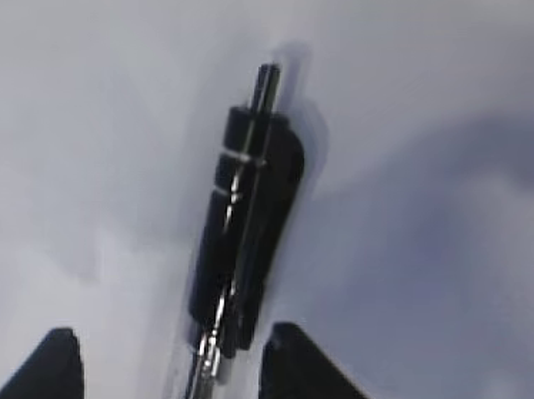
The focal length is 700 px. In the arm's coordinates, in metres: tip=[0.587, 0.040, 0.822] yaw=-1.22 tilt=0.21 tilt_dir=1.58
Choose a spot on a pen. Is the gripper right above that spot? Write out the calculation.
Pen: pixel (234, 285)
Spot straight below the gripper: (183, 292)
Offset right in the picture ~ 0.010 m
Offset up in the picture ~ 0.004 m
Picture right, in the arm's axes = (cos(yaw), sin(yaw)) = (cos(-1.22), sin(-1.22)) = (0.344, -0.939)
Picture up, in the arm's axes = (-sin(yaw), cos(yaw)) = (0.939, 0.344)
Move = offset right * picture right + offset up * picture up = 0.010 * (0.344, -0.939) + 0.004 * (0.939, 0.344) = (0.007, -0.008) m
Goal = tip + move = (0.587, 0.040) + (0.007, -0.008) = (0.594, 0.032) m
Length of the move = sqrt(0.007**2 + (-0.008)**2) = 0.011 m
Lined up (within 0.02 m)? 0.011 < 0.02, so yes
